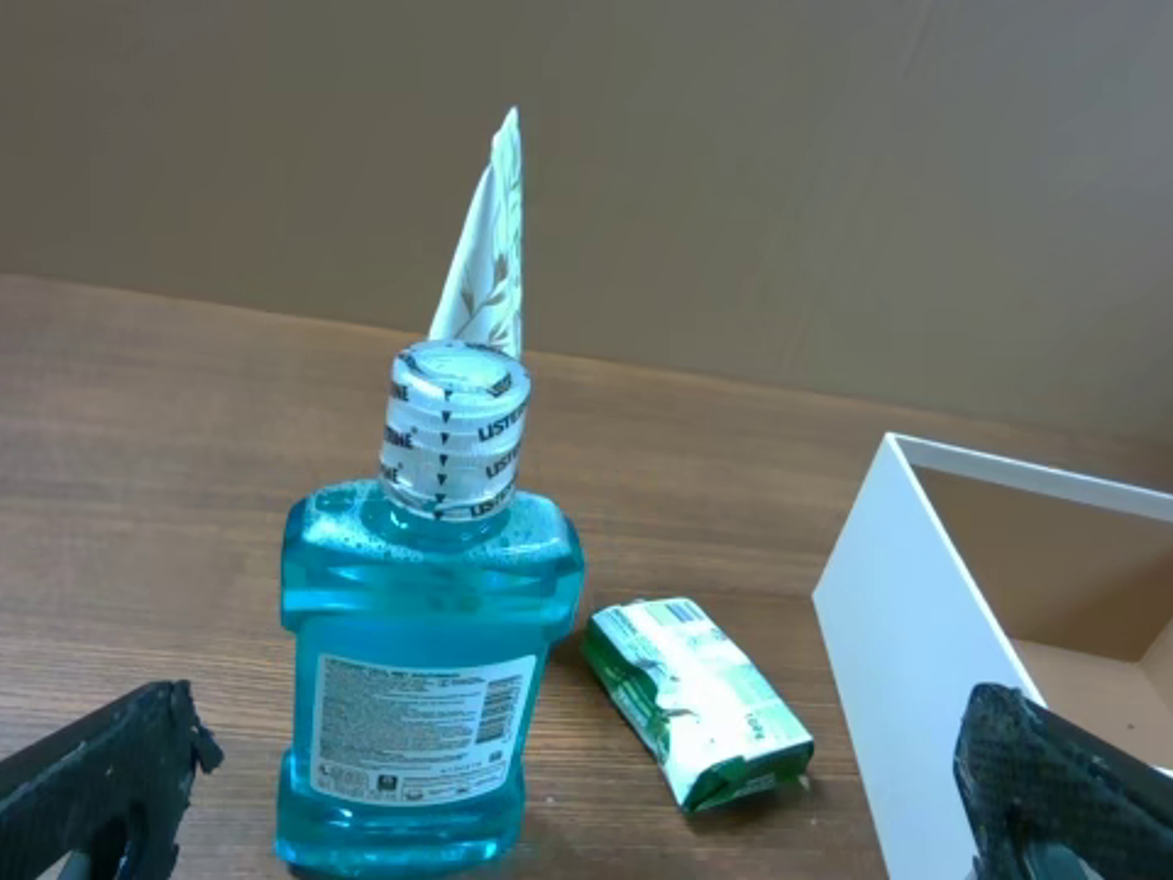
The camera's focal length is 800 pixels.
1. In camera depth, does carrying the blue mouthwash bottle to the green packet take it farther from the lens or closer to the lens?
farther
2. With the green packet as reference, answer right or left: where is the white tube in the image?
left
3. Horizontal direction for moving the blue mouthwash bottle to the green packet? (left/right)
right
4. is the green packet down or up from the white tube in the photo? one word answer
down
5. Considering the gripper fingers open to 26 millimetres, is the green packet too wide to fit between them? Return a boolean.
true
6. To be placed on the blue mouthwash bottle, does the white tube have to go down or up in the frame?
down
